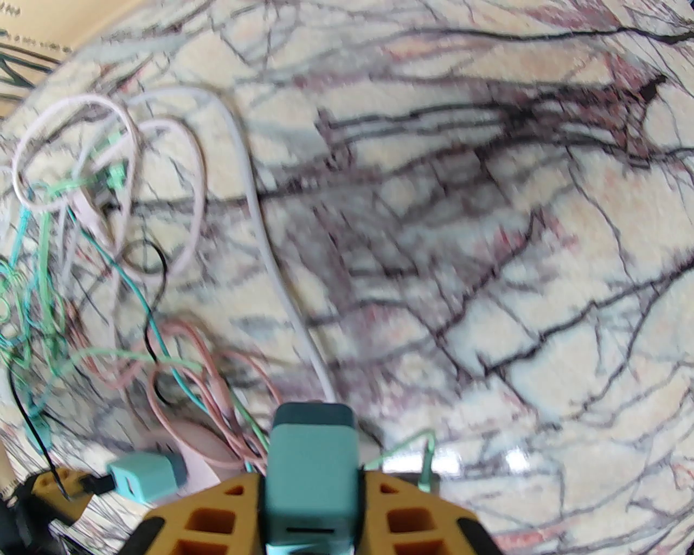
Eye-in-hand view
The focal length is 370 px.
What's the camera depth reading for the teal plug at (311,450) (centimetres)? 9.3
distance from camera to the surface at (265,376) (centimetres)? 22.7
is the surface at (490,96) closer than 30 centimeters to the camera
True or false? True
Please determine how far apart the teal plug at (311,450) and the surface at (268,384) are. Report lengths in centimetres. 13.9
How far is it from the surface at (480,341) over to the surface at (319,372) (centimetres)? 9.6
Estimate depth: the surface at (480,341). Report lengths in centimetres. 18.5
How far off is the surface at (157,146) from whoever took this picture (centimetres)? 24.6
